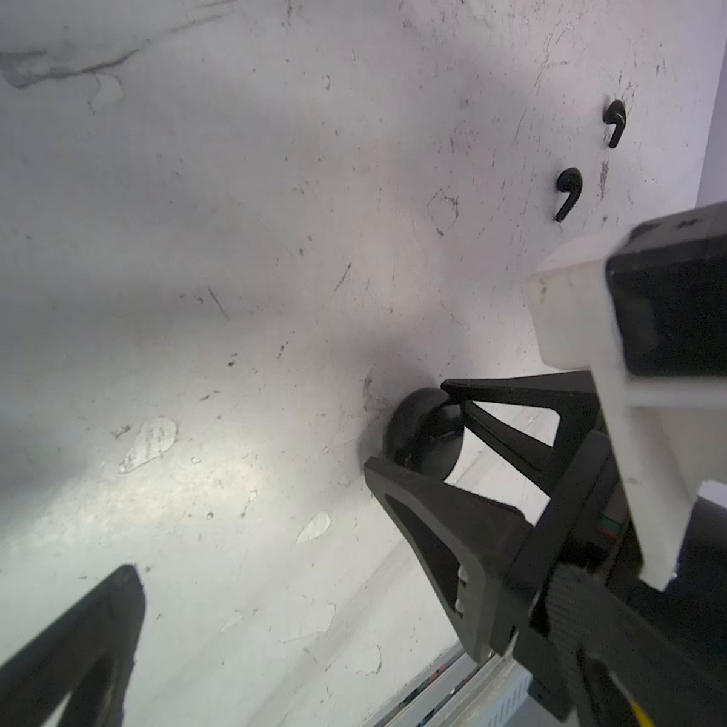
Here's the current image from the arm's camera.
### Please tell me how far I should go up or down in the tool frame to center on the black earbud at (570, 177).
0.065 m up.

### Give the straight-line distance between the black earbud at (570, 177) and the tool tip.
0.286 m.

